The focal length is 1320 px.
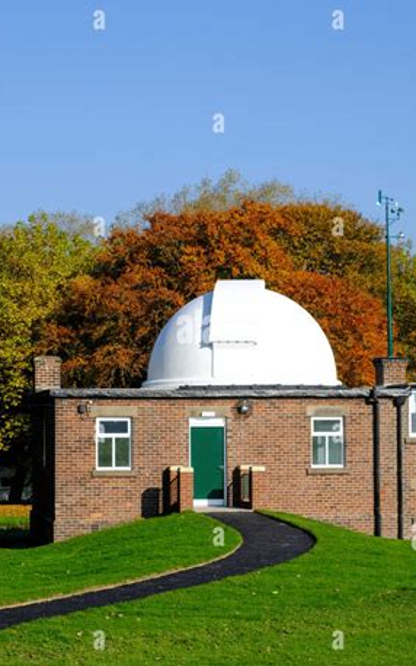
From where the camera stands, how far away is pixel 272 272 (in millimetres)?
55189

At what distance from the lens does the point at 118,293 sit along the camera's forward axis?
54065mm

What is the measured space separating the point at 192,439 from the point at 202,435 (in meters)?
0.31

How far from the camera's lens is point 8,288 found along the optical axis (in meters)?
61.0

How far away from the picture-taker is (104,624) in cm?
1846

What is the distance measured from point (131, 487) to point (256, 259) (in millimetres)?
20941

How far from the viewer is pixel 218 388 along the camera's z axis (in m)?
36.7

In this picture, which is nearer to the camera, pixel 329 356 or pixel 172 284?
pixel 329 356

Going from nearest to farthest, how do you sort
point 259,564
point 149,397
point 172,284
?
point 259,564
point 149,397
point 172,284

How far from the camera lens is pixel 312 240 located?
225 feet

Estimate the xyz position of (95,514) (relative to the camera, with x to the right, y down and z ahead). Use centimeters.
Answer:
(-307, 493, 3594)

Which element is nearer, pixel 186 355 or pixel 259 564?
pixel 259 564

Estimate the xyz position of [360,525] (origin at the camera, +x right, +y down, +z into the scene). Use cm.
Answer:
(425, 538, 3683)

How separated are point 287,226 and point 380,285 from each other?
13096mm

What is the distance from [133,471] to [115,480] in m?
0.53

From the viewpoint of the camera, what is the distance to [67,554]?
29.6m

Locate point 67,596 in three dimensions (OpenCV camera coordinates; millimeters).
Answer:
(-2290, 4305, 21509)

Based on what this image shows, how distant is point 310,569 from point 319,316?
105 feet

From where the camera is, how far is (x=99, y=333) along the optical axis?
53996 mm

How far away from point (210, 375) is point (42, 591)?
17264 millimetres

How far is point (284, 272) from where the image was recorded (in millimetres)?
55498

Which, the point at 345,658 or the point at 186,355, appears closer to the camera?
the point at 345,658

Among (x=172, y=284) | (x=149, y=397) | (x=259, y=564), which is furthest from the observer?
(x=172, y=284)
